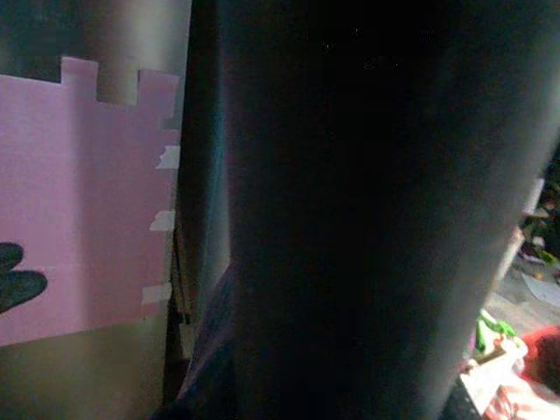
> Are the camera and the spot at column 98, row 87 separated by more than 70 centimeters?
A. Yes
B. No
B. No
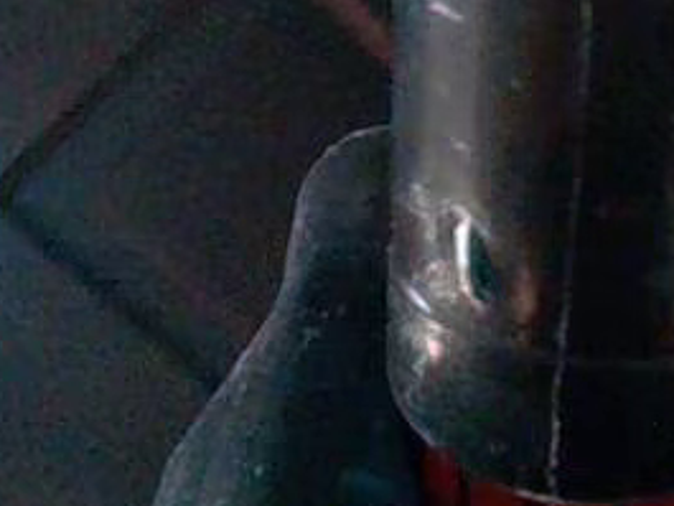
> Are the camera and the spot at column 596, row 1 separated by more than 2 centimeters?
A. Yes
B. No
A. Yes
